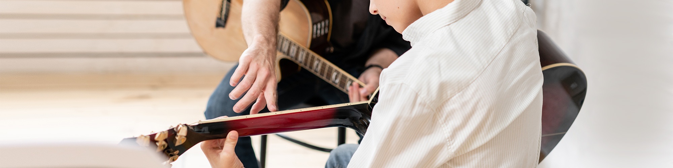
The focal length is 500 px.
The distance between the lens and the guitar neck at [261, 125] is 0.95 metres.
When the guitar fretboard at [315, 64] and the acoustic guitar at [360, 114] are compared by distance to the camera, the closer is the acoustic guitar.
Along the camera's viewing axis, the surface at [623, 124] is 1.30 metres out.
